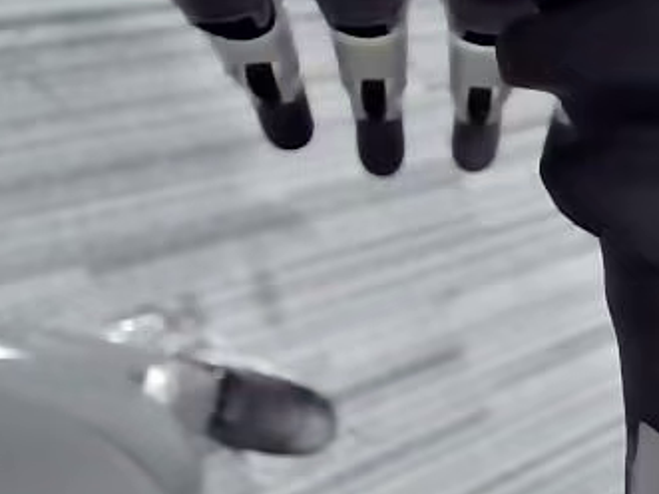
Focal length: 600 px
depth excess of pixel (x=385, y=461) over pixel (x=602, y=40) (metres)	0.515
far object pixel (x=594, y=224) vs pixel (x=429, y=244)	pixel (x=429, y=244)
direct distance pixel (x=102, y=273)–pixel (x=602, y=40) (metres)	0.570
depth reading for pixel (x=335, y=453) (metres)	0.561
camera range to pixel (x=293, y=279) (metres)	0.603
